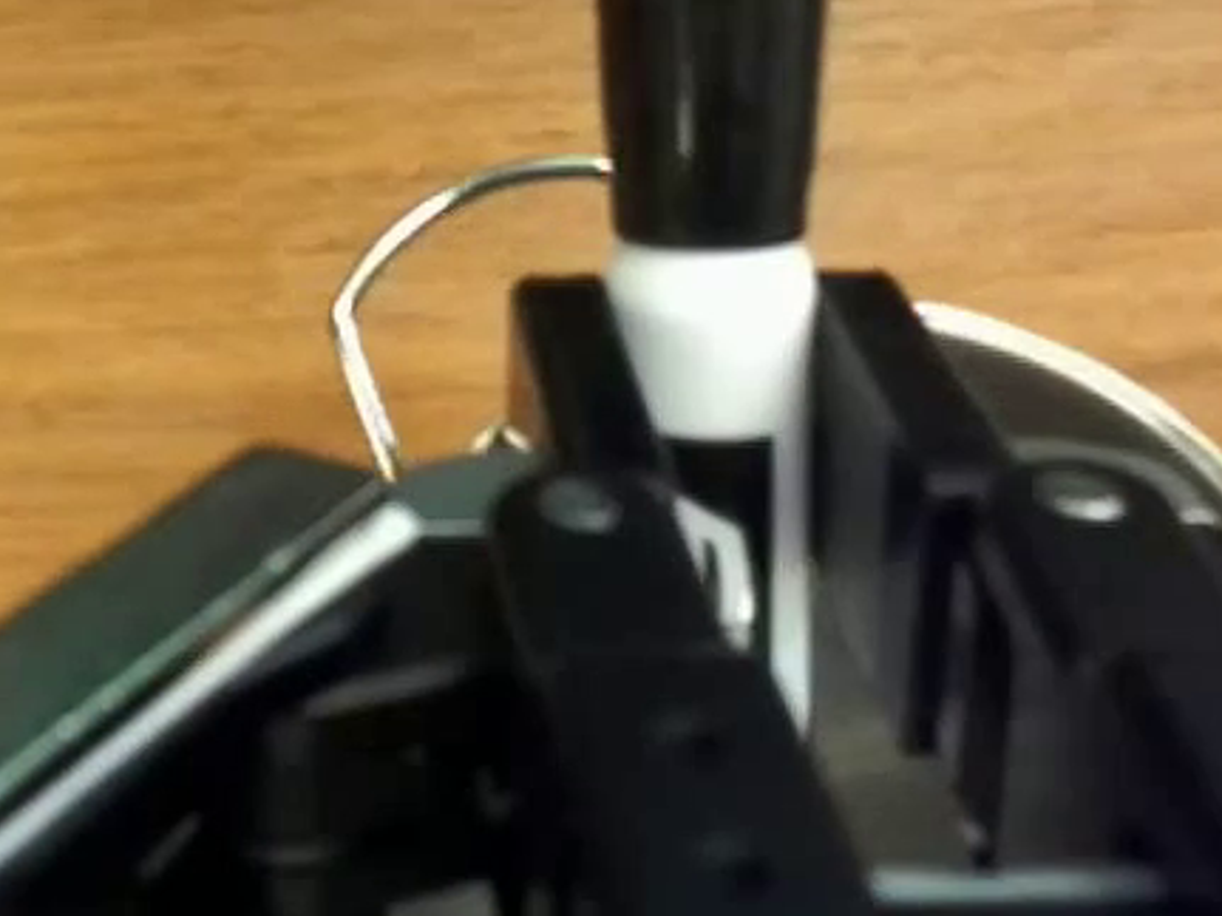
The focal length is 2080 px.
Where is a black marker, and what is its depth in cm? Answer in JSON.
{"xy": [713, 304], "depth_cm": 15.7}
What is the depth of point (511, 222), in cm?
24.8
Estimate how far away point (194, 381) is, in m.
0.240
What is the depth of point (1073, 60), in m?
0.261
